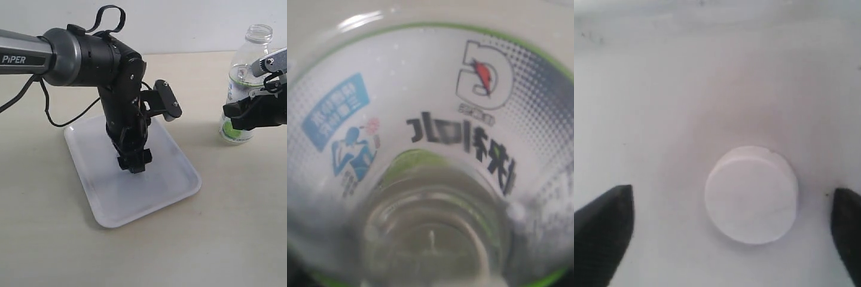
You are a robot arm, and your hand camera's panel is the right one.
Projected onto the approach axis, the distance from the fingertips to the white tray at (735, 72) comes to 1.8 centimetres.
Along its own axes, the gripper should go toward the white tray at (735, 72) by 0.1 centimetres left and 5.2 centimetres up.
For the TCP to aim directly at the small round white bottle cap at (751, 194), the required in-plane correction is 0.6 centimetres right and 0.4 centimetres up.
